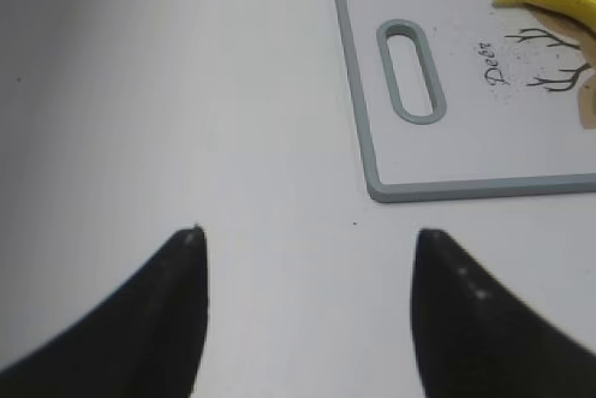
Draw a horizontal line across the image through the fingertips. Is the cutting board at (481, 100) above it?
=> yes
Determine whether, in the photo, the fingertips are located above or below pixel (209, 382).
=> above
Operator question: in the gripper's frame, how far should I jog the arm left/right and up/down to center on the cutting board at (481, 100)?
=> 13.2 cm right, then 7.0 cm down
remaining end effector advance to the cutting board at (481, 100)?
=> 31.6 cm
